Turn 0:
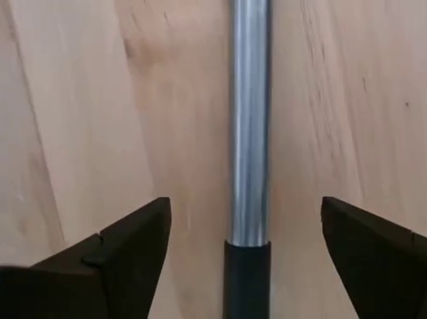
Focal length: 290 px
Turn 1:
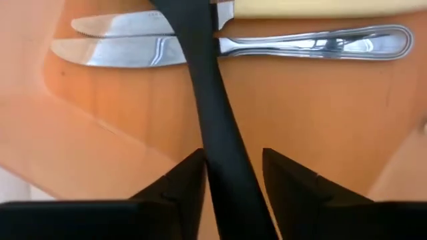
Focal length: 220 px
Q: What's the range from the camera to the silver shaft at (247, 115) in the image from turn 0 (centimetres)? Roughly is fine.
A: approximately 12cm
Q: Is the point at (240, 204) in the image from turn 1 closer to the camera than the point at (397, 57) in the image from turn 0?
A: yes
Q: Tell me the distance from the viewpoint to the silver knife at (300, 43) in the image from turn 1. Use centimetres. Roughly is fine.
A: approximately 12cm
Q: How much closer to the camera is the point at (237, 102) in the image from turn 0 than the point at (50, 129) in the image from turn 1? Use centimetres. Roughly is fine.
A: 2cm
